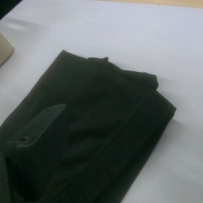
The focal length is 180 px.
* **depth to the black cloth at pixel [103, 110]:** 17.9 centimetres.
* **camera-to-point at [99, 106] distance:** 18.5 centimetres.
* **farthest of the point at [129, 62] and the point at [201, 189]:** The point at [129, 62].
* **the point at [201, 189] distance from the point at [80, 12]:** 35.8 centimetres.
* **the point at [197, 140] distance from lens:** 15.9 centimetres.
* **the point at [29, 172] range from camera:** 6.7 centimetres.
